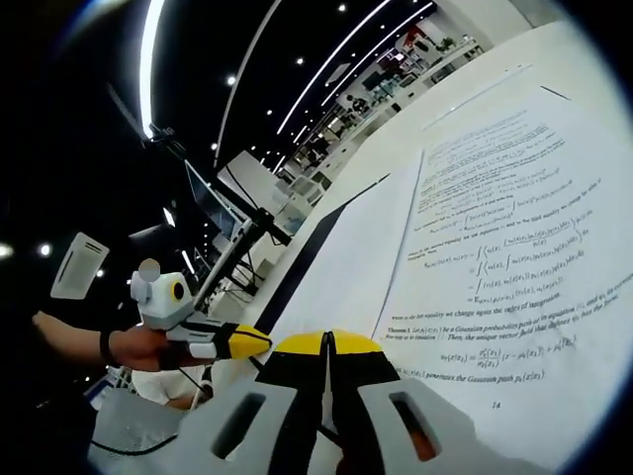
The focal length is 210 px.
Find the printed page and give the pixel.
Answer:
(504, 257)

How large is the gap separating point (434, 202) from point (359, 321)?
10.8cm

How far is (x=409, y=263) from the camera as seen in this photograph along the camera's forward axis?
0.13m

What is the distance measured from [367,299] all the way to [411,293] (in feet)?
0.13

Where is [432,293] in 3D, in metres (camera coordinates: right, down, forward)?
(0.057, 0.027, 0.097)

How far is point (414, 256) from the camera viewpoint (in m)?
0.13

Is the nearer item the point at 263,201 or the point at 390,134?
the point at 390,134

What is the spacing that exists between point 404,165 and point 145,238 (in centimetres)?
178.3

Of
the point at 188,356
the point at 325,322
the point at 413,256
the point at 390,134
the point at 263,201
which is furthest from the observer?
the point at 263,201

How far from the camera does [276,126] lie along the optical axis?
16.054 feet

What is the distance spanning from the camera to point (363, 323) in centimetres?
12.8

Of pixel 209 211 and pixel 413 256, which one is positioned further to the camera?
pixel 209 211

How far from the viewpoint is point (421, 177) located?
0.20m

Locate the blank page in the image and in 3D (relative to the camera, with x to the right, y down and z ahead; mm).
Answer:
(356,268), at (30, 24, 189)

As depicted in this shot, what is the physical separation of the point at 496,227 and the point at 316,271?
0.22 metres

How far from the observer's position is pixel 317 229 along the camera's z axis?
448 millimetres

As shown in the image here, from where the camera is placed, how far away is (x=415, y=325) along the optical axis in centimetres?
9.1

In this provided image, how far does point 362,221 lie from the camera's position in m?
0.26

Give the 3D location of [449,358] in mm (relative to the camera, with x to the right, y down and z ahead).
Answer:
(50, 47, 63)
